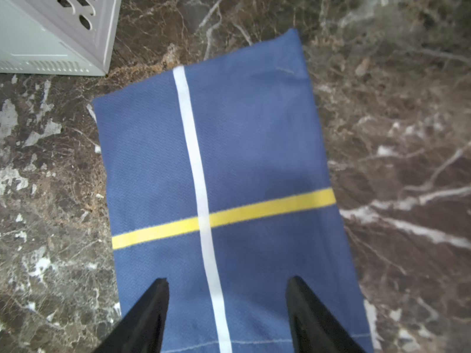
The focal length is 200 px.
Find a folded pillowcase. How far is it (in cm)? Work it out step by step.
Position in the image: (250, 147)
Opposite edges: (113, 244), (332, 191)
Size in pixels = sqrt((332 - 113)^2 + (244 - 191)^2) = 225 px
Physical size: about 16.4 cm
Depth = focal length * physical size / size in pixels = 200 * 16.4 / 225 = 14.6 cm
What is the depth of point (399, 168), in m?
0.13
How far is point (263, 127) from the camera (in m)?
0.14
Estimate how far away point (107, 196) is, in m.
0.16
